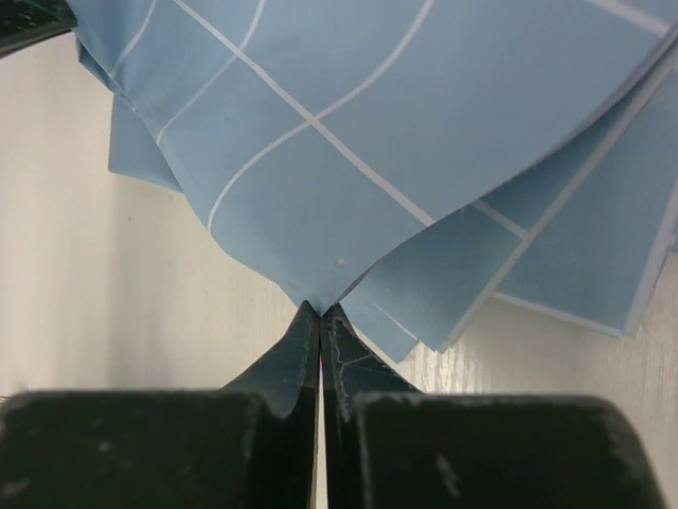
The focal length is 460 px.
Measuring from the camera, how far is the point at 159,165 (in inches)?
10.11

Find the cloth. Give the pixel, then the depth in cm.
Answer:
(323,159), 18.7 cm

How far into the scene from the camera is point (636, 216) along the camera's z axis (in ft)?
0.484

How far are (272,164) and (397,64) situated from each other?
0.210ft

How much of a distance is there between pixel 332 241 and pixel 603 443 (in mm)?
140

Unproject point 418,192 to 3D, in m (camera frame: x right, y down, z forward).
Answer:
(0.029, -0.023, 0.170)

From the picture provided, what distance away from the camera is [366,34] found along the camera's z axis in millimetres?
184

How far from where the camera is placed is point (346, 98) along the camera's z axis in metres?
0.187

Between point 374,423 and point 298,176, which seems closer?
point 374,423

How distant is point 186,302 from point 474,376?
169 mm

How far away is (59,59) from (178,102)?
0.172m

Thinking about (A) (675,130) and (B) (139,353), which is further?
(B) (139,353)

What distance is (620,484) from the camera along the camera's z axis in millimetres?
31

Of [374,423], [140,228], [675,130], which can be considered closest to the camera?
[374,423]

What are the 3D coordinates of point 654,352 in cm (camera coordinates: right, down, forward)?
(10.0, 3.1, 14.7)

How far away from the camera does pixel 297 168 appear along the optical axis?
190 mm

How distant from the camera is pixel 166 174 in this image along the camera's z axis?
0.255 metres

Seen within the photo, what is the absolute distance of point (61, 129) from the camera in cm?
33.8
